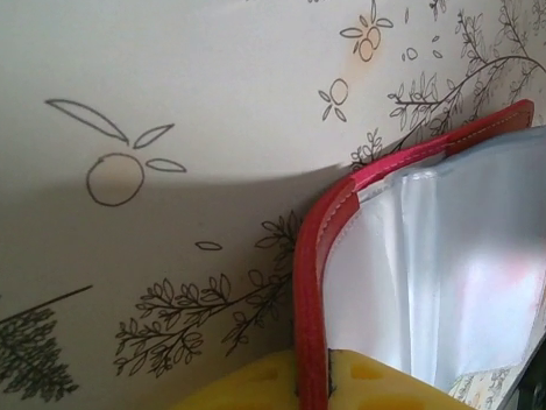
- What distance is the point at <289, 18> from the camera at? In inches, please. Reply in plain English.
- The distance between the lens and the point at <289, 18> is 3.3 in.
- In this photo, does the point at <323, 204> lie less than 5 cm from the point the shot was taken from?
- no
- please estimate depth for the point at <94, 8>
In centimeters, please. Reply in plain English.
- From the viewpoint of this photo, the point at <94, 8> is 6.0 cm away.
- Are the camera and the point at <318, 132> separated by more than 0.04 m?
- yes
